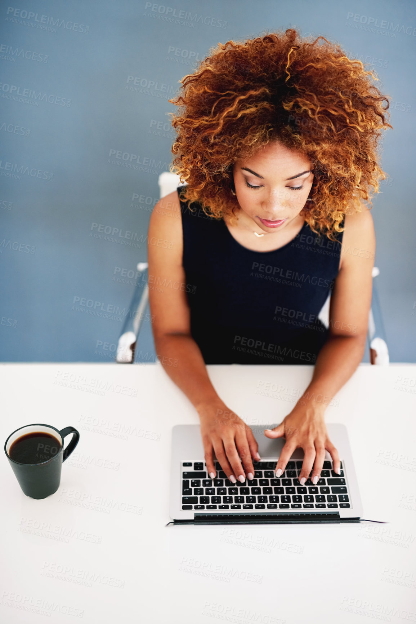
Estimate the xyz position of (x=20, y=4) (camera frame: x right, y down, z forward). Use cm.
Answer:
(-86, -141, 219)

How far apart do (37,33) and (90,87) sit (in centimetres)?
33

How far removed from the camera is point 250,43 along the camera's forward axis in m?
1.04

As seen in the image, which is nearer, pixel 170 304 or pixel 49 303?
pixel 170 304

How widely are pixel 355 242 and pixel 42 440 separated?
889mm

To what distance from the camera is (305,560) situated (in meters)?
0.85

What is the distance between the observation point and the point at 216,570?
0.84 metres

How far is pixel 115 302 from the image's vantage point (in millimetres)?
2387

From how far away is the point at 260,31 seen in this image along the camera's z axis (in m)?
2.17

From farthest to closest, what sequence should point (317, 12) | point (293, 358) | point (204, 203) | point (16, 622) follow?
point (317, 12) > point (293, 358) > point (204, 203) > point (16, 622)

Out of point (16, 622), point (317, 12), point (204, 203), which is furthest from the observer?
point (317, 12)

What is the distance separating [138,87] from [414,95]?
51.1 inches

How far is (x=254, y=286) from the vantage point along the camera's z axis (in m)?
1.32

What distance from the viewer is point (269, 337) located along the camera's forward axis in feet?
4.66

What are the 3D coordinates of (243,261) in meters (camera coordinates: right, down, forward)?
(0.10, -0.14, 1.29)

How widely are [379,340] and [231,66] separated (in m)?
0.88

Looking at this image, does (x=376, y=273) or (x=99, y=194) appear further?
(x=99, y=194)

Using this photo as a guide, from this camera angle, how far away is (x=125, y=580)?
83 centimetres

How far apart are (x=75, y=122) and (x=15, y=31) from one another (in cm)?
47

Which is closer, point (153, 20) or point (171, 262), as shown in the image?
point (171, 262)

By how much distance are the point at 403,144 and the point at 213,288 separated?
152 cm

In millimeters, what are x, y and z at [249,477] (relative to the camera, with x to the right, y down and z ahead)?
(82, 324, 932)

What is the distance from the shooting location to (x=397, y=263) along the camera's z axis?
7.73 feet
